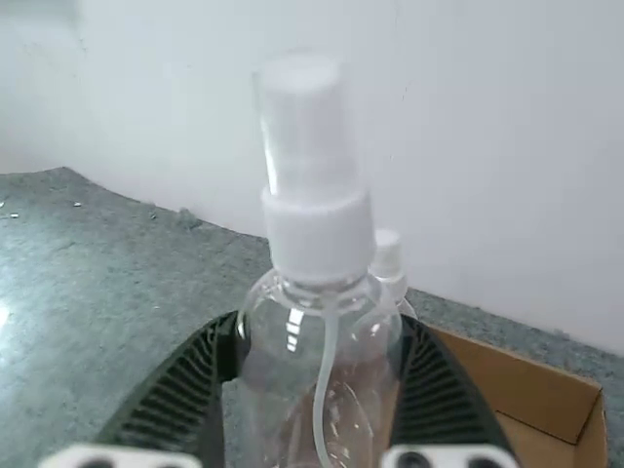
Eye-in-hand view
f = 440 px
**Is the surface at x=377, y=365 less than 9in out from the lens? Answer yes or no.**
yes

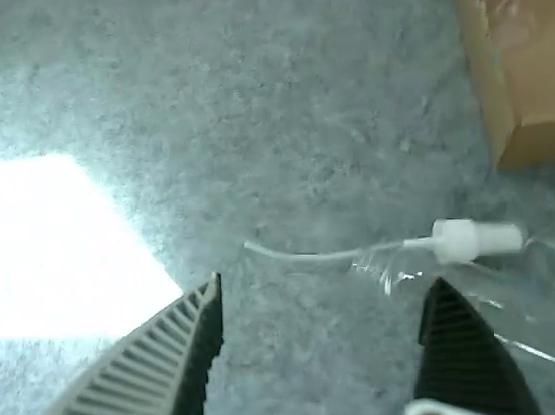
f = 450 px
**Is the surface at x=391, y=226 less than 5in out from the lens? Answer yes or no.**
no

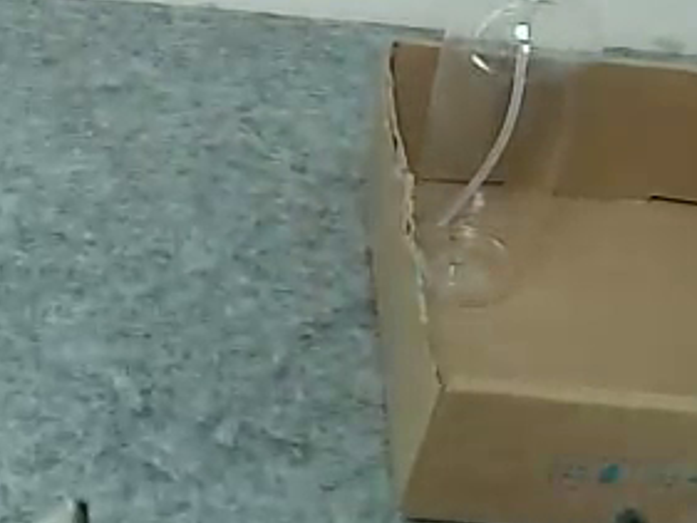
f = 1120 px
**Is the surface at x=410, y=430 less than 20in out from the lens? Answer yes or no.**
yes

